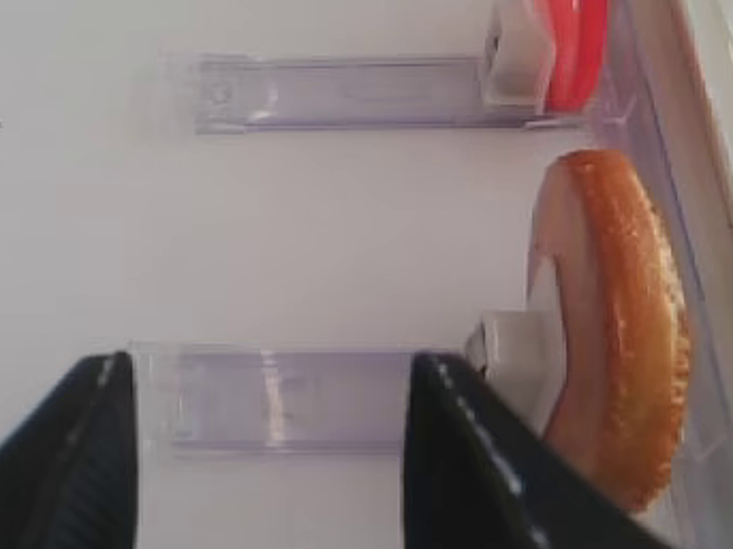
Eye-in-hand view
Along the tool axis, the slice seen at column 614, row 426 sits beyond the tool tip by 98 mm.
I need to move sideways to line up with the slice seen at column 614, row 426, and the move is 80 mm to the right.
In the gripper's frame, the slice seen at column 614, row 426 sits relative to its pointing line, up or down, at 75 mm down.
